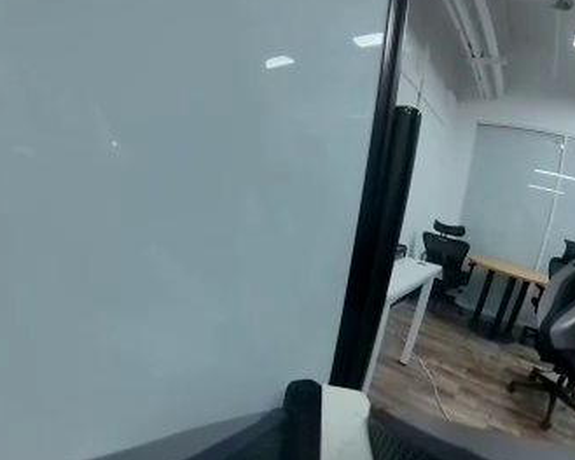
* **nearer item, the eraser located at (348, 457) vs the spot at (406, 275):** The eraser located at (348, 457)
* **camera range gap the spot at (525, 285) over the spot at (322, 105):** 79.1 inches
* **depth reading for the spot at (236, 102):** 3.4 inches
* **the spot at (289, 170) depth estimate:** 4.3 inches
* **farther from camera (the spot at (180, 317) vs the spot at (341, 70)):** The spot at (341, 70)
